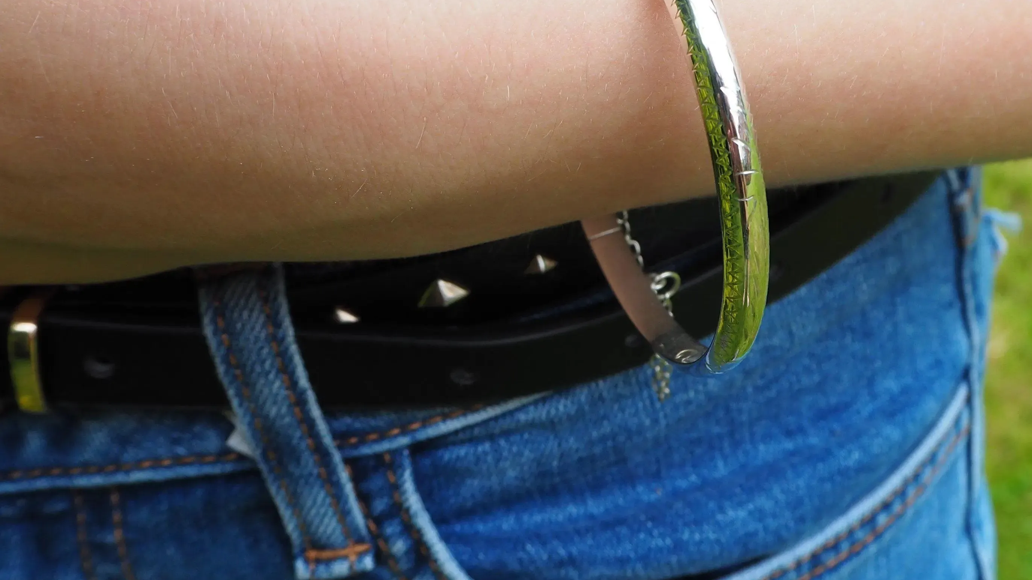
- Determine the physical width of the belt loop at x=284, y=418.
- 1.2 cm.
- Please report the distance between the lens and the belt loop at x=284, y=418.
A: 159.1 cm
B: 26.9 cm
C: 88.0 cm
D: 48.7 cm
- B
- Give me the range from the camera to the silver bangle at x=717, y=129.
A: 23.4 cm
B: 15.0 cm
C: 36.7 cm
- A
